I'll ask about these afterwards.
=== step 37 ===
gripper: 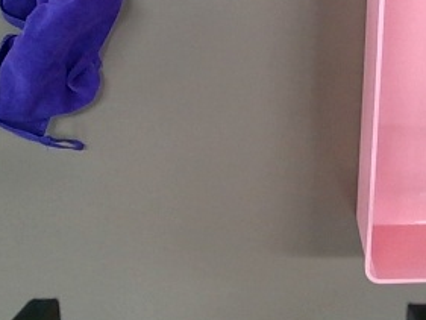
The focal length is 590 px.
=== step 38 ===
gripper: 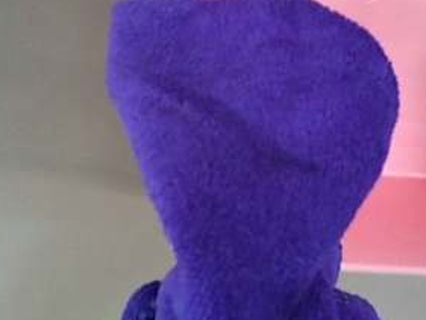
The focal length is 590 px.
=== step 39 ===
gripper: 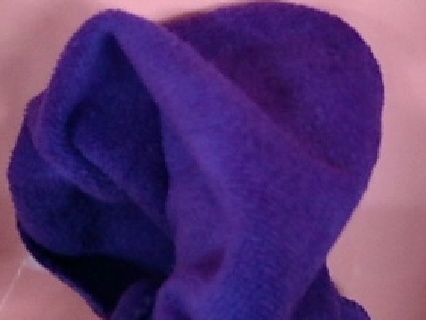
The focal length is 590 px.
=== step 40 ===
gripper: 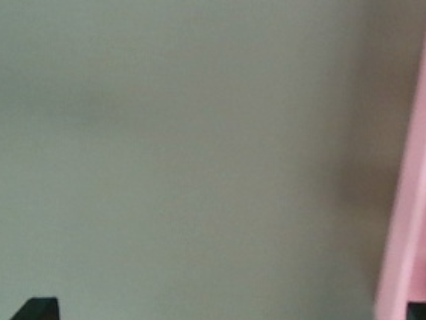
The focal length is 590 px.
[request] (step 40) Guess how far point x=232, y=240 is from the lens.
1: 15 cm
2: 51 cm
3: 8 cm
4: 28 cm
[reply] 2
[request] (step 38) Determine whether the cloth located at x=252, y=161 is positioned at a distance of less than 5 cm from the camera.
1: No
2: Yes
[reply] 1
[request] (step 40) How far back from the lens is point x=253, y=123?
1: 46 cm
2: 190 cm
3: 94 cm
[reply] 1
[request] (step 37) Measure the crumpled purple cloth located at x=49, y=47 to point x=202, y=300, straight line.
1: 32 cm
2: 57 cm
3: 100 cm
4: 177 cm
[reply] 1
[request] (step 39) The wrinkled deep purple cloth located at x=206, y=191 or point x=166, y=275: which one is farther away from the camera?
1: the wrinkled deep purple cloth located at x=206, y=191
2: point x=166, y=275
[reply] 2
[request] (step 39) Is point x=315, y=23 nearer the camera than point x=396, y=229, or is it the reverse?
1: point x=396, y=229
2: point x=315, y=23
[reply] 2
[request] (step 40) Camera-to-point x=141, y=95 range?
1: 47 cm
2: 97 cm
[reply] 1
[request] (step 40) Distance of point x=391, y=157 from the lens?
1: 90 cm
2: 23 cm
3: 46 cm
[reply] 3
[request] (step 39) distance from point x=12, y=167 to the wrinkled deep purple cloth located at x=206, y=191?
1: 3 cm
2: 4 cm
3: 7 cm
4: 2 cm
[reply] 3
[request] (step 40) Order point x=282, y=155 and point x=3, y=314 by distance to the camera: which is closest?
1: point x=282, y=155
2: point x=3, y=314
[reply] 1
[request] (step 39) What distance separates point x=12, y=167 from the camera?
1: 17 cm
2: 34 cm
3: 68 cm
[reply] 1
